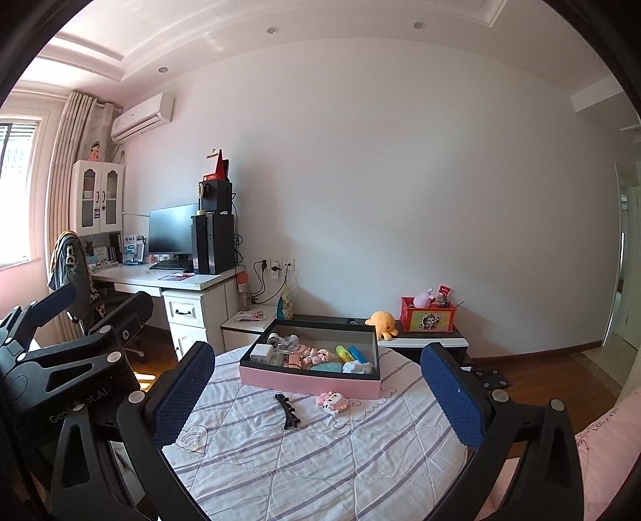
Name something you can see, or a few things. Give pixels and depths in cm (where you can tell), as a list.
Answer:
- striped cloth (281, 441): 31.9 cm
- low black-topped cabinet (421, 341)
- black hair clip (287, 411): 38.2 cm
- pink cat toy (333, 402): 39.0 cm
- pink box (309, 380): 43.7 cm

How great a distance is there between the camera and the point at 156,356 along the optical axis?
1647 mm

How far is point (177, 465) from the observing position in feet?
0.761

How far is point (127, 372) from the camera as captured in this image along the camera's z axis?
0.235 ft

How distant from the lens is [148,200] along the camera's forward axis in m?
1.788

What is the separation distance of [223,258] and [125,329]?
147.2cm

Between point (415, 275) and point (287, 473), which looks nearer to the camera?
point (287, 473)

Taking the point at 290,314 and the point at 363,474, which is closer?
the point at 363,474

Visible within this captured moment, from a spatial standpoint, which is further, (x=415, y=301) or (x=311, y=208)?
(x=311, y=208)

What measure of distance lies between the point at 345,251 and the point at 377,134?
827 mm

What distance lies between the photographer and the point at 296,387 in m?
0.445

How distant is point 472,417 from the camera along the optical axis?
63mm

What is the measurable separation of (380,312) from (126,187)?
8.398 feet

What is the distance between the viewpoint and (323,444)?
12.40 inches

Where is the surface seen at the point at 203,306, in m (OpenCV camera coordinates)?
(-0.604, 0.171, 1.232)

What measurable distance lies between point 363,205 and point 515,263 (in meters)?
1.236

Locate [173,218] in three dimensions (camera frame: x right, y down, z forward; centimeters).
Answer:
(-105.2, -41.5, 157.8)

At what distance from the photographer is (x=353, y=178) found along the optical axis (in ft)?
4.912
